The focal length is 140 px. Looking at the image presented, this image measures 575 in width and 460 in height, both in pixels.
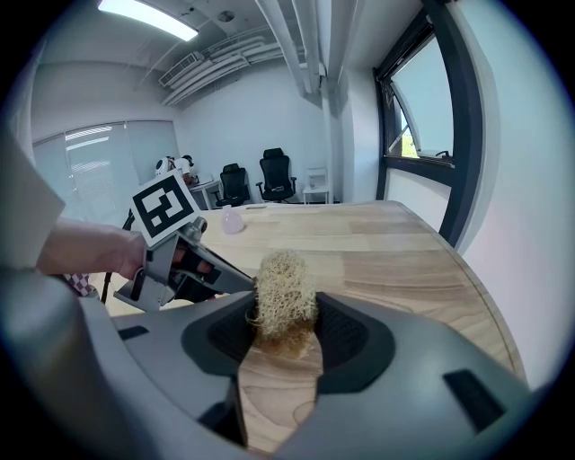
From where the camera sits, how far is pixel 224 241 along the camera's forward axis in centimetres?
40.7

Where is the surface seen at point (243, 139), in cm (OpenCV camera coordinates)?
(-81.0, -159.5, 217.3)

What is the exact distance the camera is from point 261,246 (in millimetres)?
356

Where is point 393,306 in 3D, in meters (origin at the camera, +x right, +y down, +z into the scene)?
(0.162, 0.124, 0.160)

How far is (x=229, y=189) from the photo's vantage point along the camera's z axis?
2418mm

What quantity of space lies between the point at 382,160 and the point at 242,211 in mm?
1310

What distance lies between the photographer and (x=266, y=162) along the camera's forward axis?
2.17 meters

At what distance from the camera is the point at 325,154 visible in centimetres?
204.9

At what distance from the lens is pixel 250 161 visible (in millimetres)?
2341

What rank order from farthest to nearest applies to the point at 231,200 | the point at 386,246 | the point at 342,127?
the point at 231,200 → the point at 342,127 → the point at 386,246

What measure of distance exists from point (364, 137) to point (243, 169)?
6.786ft

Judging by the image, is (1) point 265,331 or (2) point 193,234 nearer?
(1) point 265,331

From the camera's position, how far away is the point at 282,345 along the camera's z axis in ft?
0.25

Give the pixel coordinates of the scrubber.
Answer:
[285,296]

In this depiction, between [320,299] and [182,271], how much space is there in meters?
0.15

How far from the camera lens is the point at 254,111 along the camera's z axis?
6.275ft

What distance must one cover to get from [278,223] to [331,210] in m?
0.21

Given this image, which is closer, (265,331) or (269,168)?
(265,331)
